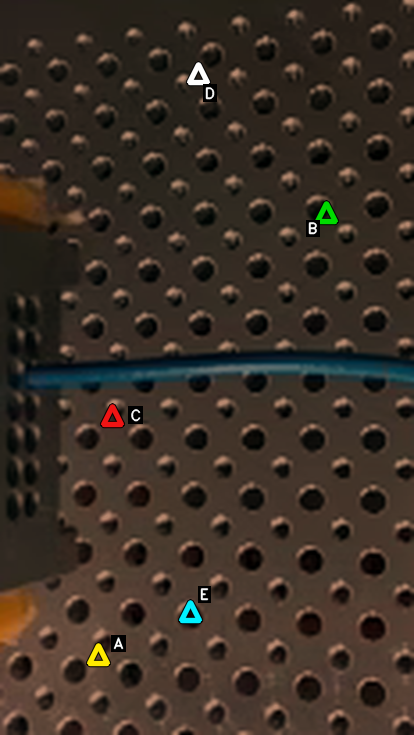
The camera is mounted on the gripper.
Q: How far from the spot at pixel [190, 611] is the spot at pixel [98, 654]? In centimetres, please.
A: Close to 3.5 cm.
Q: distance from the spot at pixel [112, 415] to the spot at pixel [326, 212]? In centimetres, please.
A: I get 10.3 cm.
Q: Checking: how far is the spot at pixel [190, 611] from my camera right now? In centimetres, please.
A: It's about 36.5 cm away.
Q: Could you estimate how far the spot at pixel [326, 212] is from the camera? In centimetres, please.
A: Roughly 37.5 cm.
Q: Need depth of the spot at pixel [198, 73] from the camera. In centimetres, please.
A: 39.3 cm.
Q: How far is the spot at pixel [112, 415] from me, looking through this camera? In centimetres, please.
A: The camera is 37.9 cm from the spot at pixel [112, 415].
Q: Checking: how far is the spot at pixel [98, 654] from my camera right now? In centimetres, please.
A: Somewhere near 36.2 cm.
